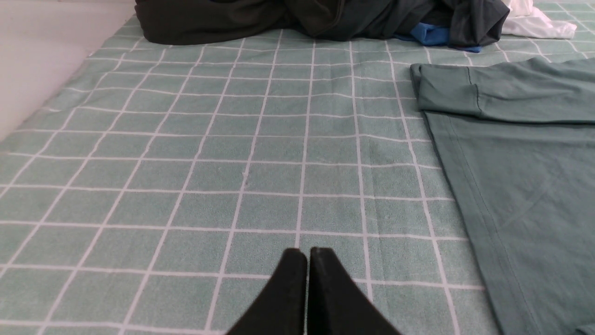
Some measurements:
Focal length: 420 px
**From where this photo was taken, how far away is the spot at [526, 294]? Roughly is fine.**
10 inches

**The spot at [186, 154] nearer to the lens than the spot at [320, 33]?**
Yes

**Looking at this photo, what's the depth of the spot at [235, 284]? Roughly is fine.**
10 inches

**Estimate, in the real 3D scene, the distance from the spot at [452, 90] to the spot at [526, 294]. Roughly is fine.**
9 inches

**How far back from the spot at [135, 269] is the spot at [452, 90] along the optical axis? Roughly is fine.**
6 inches

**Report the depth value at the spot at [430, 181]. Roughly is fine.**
13 inches

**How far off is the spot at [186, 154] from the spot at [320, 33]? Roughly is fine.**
11 inches

